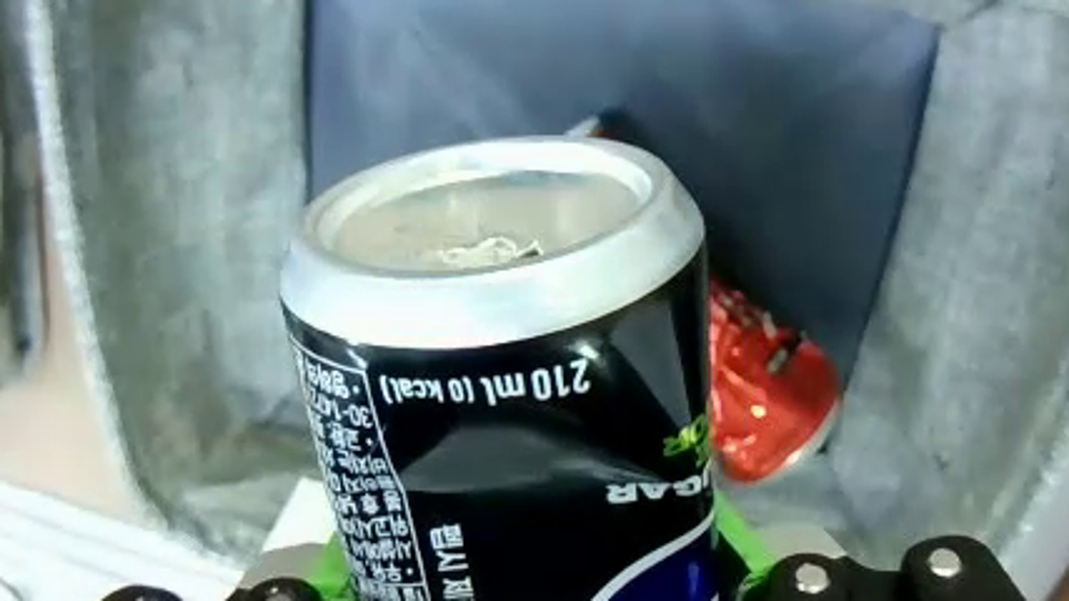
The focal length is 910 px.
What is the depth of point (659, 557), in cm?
10.6
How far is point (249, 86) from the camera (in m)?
0.288
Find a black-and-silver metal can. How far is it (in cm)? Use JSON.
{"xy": [509, 452], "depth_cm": 9.9}
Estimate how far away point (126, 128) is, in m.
0.254
